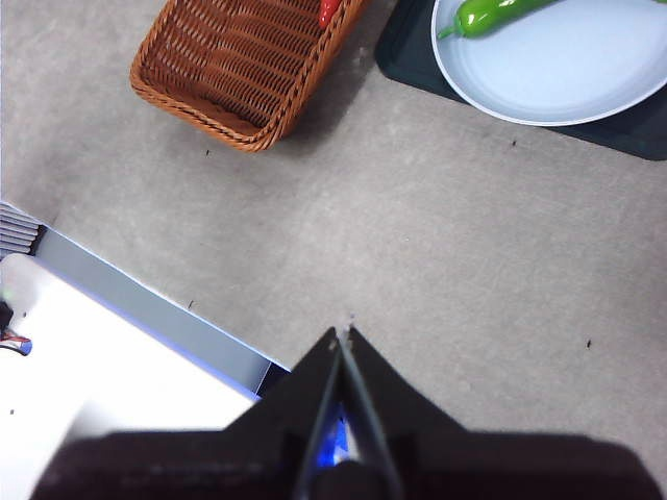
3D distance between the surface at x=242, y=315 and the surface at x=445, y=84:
0.28 meters
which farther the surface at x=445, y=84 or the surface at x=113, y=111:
the surface at x=113, y=111
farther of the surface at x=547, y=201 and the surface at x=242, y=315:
the surface at x=242, y=315
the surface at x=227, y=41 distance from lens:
0.50 meters
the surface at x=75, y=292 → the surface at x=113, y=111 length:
0.21 meters
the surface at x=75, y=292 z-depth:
0.51 meters
